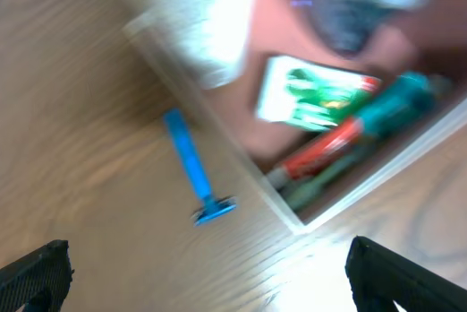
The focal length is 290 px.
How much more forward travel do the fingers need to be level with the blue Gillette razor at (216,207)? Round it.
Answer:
16 centimetres
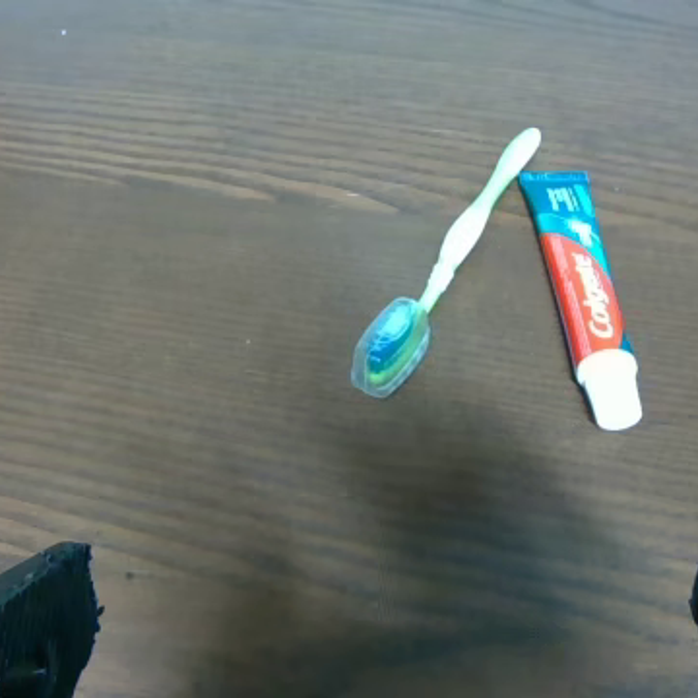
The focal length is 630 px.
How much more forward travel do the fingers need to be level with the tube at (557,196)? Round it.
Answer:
22 centimetres
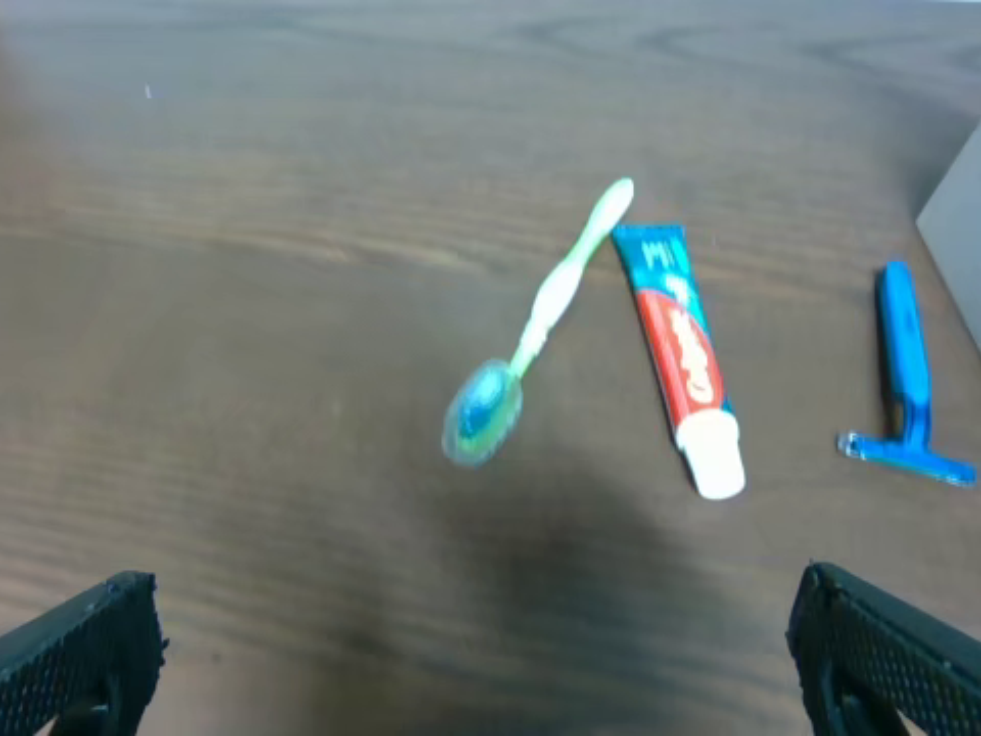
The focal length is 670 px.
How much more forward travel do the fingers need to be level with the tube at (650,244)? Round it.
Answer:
23 centimetres
